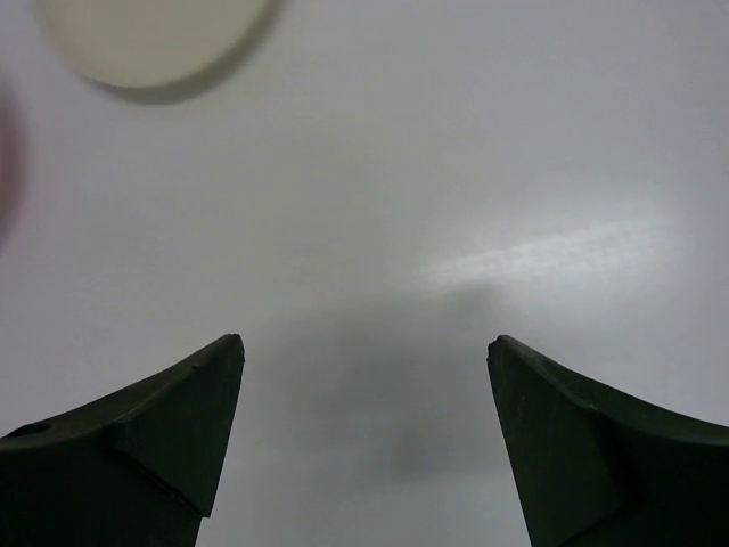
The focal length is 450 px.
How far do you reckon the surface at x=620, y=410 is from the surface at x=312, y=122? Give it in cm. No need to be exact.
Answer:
About 26 centimetres.
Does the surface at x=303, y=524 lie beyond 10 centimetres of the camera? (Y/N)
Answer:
Y.
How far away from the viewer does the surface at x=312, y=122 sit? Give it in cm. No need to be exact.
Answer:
About 29 centimetres.
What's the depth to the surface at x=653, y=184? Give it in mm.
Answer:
About 248 millimetres.
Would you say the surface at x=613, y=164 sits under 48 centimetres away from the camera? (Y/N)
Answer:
Y.
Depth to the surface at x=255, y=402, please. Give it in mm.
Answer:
About 292 millimetres.
